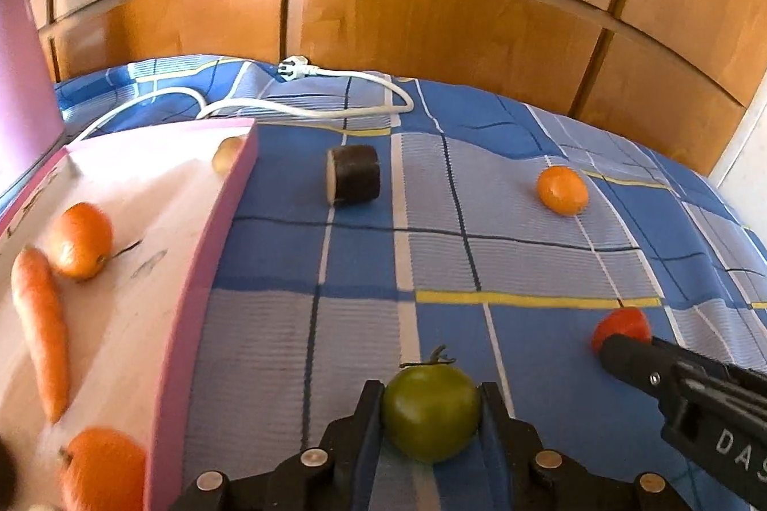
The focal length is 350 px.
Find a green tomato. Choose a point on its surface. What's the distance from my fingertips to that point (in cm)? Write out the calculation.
Where the fingertips would meet: pixel (427, 390), depth ≈ 13.1 cm
Green tomato: pixel (430, 419), depth ≈ 10.2 cm
Ahead = object depth - fingertip depth = 10.2 - 13.1 = -2.9 cm
Right of the fingertips ≈ 0.1 cm
Down from the fingertips ≈ 0.2 cm
Distance = √(ahead² + right² + down²) = √((-2.9)² + 0.1² + 0.2²) = 2.9 cm
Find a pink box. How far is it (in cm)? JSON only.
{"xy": [204, 294], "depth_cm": 12.9}
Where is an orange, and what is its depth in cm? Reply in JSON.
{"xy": [563, 190], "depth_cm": 22.3}
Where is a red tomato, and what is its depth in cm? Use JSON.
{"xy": [621, 326], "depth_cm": 14.8}
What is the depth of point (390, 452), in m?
0.114
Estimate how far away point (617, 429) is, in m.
0.136
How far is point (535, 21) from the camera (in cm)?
31.0
